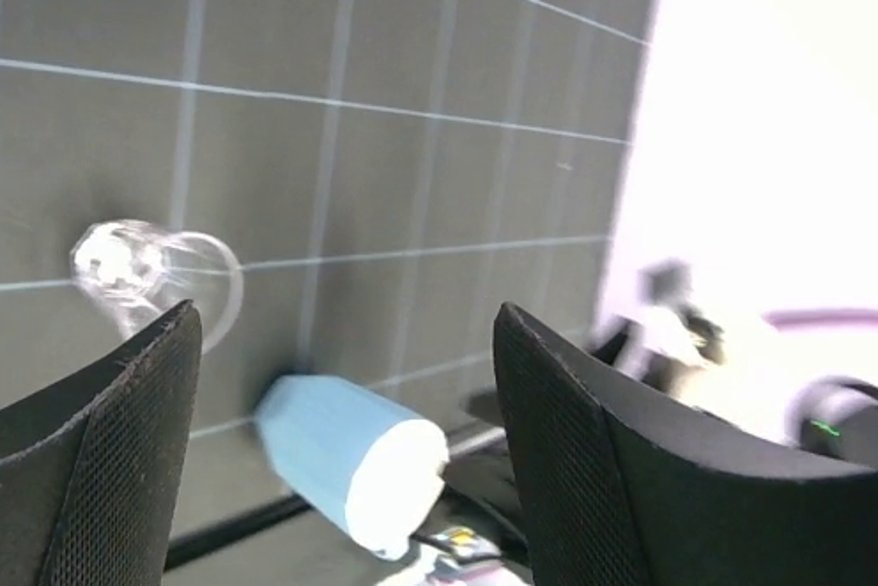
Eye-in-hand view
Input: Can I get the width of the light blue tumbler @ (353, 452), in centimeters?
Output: 7.6 centimetres
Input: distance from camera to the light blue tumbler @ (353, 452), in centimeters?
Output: 39.8 centimetres
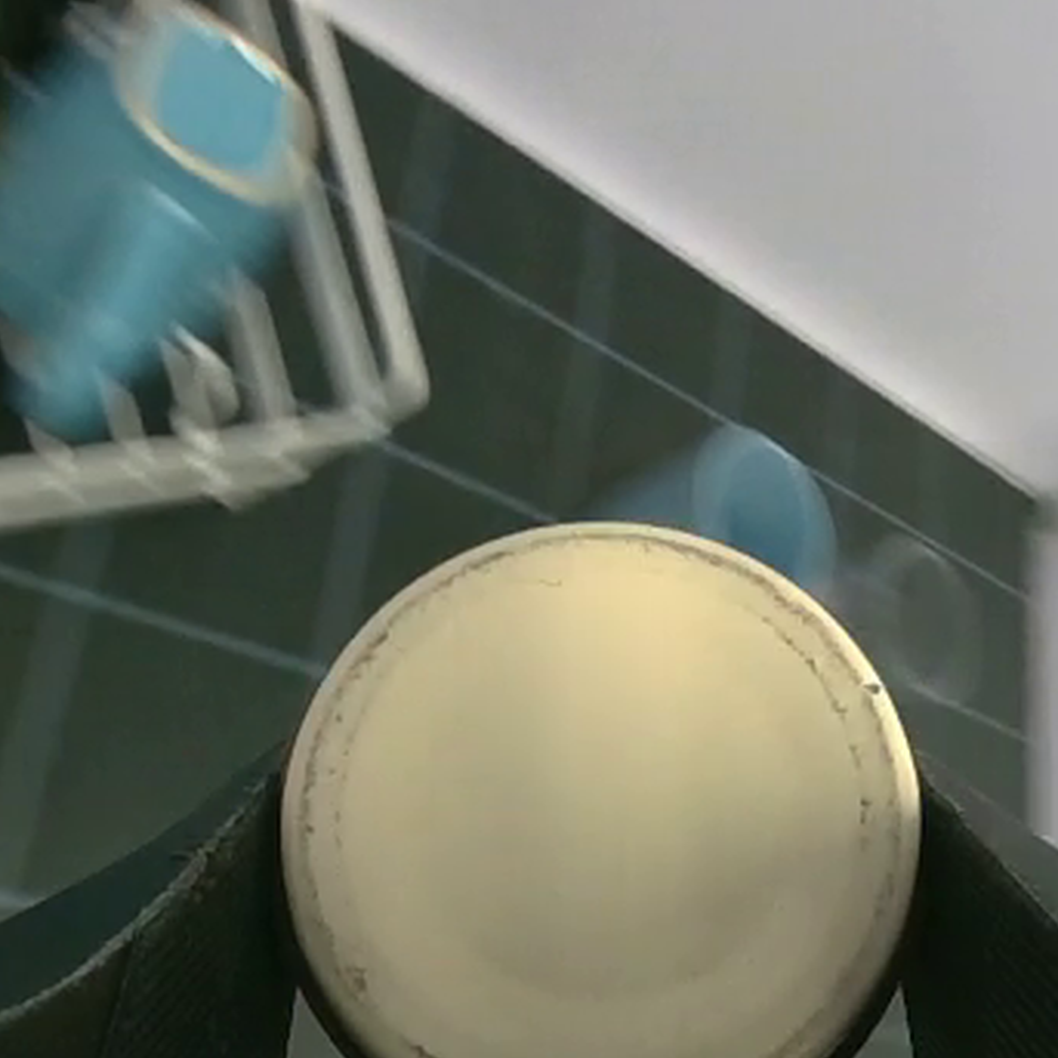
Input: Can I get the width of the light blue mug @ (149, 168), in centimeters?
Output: 8.1 centimetres
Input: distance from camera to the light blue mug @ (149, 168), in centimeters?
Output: 32.6 centimetres
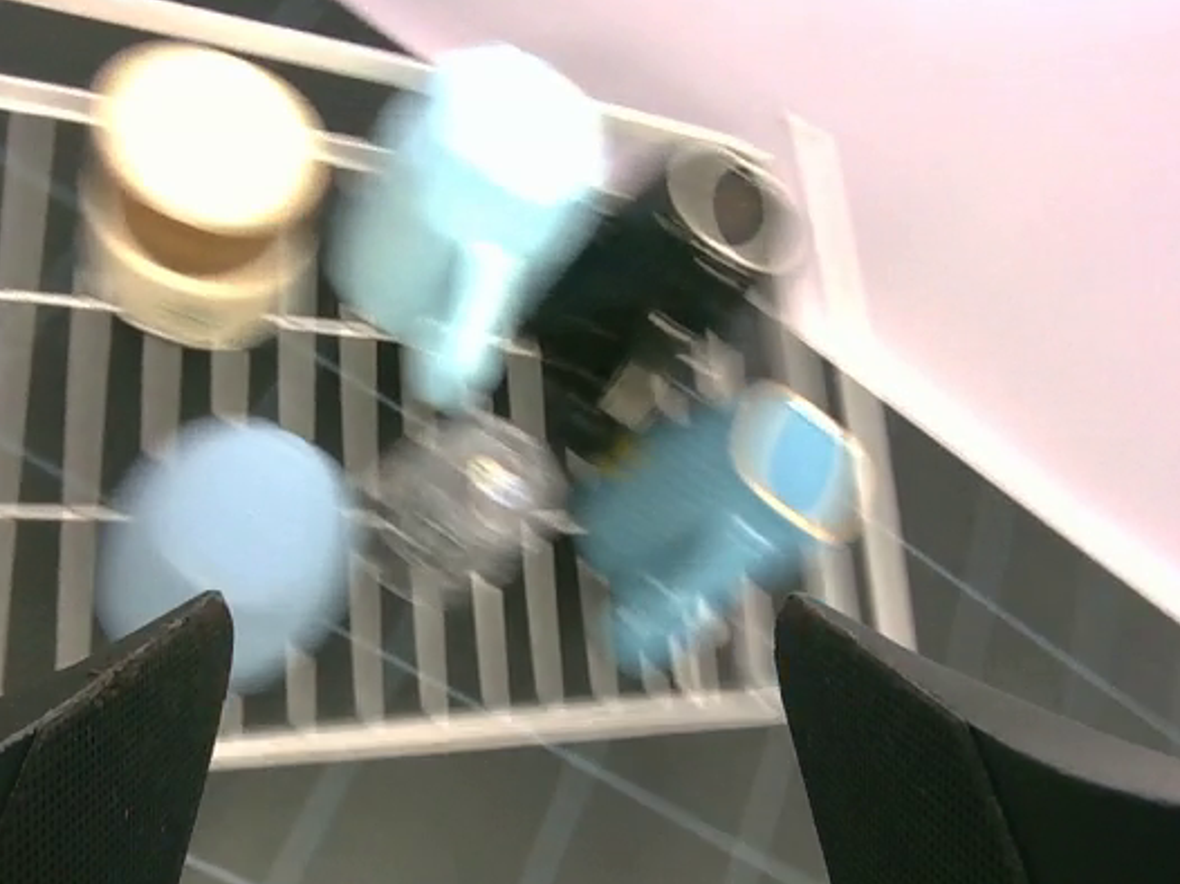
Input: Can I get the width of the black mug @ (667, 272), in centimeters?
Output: 5.8 centimetres
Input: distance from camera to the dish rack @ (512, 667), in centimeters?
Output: 42.2 centimetres
